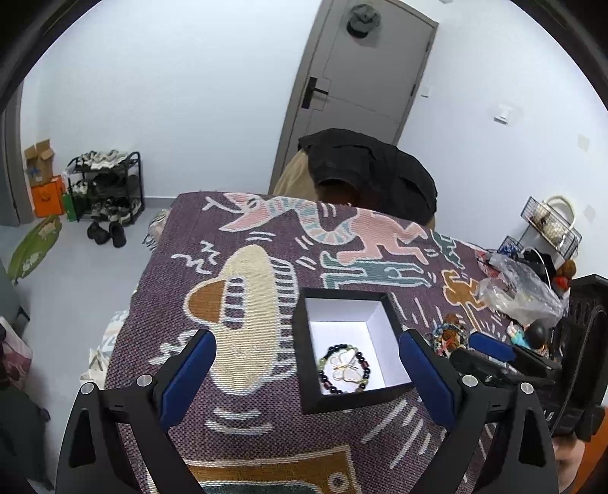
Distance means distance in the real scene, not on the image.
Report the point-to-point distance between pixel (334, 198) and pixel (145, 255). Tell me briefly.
Around 122.5 cm.

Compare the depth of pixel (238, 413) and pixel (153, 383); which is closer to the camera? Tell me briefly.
It looks like pixel (153, 383) is nearer.

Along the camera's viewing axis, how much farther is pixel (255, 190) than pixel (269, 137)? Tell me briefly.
My estimate is 26.8 cm.

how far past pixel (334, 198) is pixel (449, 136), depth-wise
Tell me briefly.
It's 40.8 cm farther away.

